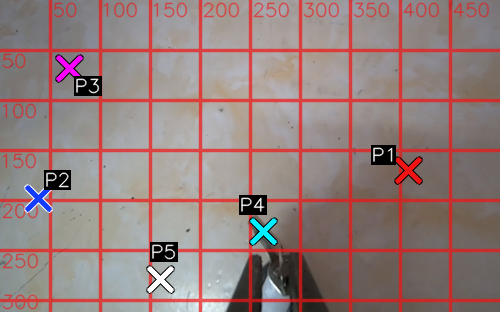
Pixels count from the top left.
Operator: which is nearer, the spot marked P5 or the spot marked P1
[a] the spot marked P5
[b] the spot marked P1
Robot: b
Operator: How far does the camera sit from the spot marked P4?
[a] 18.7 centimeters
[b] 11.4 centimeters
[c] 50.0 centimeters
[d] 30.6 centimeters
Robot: b
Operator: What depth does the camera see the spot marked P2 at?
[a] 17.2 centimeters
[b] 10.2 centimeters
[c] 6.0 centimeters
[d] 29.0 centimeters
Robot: a
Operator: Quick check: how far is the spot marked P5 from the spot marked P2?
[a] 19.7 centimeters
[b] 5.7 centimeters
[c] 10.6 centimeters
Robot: c
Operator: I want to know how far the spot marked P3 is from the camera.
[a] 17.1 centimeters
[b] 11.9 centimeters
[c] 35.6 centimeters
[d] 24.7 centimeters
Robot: a
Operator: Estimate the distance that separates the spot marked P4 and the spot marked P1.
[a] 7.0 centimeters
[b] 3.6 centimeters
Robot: a
